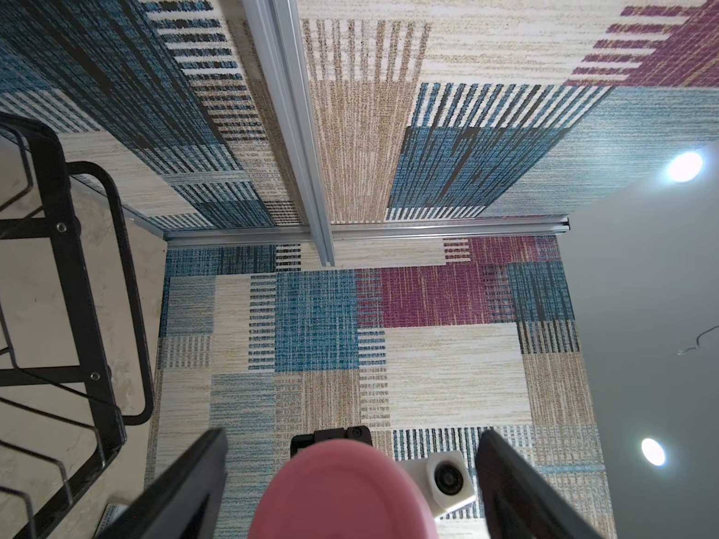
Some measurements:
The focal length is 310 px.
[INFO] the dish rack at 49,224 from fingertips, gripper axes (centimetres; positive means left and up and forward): (+18.5, +2.6, +11.8)
